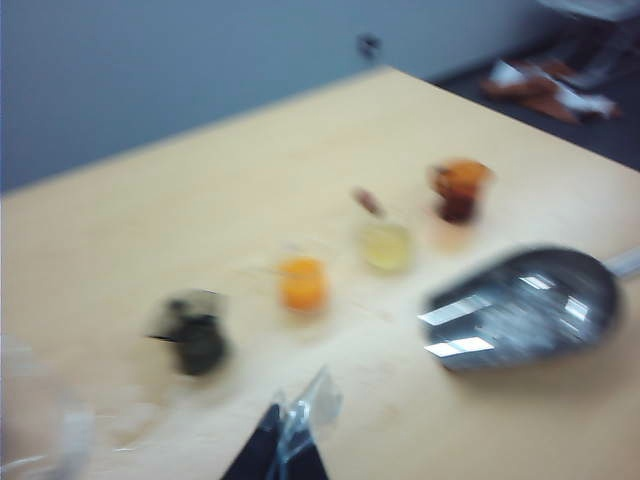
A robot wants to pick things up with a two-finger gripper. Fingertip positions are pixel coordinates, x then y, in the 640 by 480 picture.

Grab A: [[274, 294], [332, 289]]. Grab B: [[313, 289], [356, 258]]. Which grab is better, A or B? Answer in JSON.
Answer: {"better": "A", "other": "finger_hits_object"}

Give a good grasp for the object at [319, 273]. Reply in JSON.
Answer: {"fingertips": [[273, 288], [334, 285]]}

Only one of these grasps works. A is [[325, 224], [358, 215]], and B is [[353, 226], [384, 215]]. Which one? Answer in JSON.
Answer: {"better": "B", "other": "finger_hits_object"}

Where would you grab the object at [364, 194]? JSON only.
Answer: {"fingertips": [[341, 214], [396, 224]]}

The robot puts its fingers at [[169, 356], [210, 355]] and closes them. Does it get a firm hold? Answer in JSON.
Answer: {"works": false, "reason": "too_narrow"}

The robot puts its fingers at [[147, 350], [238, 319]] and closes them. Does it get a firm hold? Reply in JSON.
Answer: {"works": true}

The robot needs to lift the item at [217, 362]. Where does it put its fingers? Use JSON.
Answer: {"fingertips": [[146, 340], [242, 328]]}

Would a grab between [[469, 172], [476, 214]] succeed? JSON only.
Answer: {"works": true}

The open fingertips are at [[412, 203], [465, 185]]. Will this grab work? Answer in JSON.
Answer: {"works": false, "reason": "finger_hits_object"}

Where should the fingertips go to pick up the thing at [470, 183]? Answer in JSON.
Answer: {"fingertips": [[423, 189], [494, 196]]}

